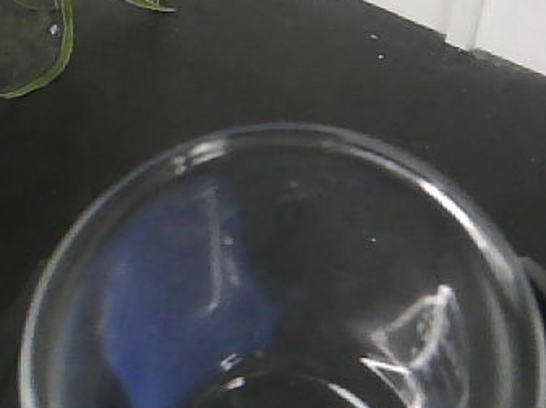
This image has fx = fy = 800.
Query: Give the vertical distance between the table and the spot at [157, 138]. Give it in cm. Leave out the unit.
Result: 0.0
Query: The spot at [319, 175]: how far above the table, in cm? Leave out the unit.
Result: 31.5
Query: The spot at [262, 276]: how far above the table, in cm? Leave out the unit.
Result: 30.2
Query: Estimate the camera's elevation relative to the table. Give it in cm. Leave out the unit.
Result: 38.7
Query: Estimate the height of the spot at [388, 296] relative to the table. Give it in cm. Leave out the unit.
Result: 30.0
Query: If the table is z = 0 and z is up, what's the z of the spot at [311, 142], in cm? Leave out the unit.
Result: 31.9
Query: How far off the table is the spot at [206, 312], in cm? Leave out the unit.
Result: 29.7
